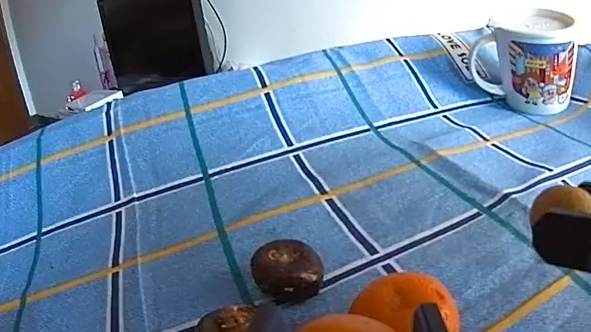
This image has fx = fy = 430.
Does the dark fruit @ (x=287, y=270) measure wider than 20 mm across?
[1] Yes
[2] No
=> [1]
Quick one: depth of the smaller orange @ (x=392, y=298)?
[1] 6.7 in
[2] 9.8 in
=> [1]
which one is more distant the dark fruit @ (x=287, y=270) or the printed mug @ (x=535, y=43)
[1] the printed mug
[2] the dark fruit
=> [1]
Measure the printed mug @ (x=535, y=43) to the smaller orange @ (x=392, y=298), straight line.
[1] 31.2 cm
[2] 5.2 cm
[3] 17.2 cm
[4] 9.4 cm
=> [1]
